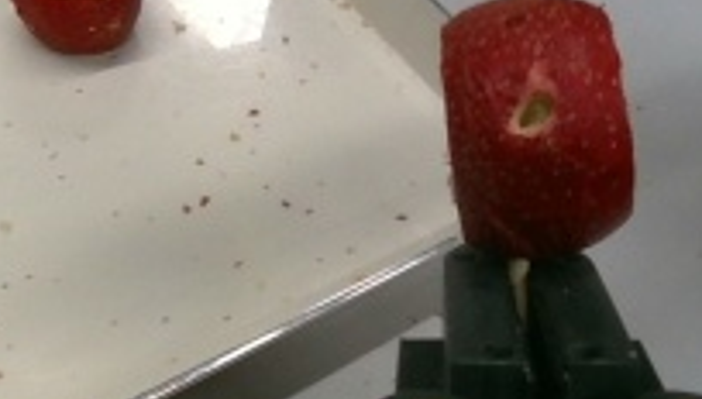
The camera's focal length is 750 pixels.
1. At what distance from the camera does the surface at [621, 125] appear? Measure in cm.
8.6 centimeters.
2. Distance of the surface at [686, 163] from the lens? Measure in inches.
That's 8.3 inches.
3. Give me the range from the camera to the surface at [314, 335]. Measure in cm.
15.6 centimeters, roughly.
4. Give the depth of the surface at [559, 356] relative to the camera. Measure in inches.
That's 2.9 inches.
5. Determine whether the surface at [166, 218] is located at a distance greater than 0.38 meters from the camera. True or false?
False
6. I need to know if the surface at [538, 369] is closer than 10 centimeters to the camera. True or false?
True
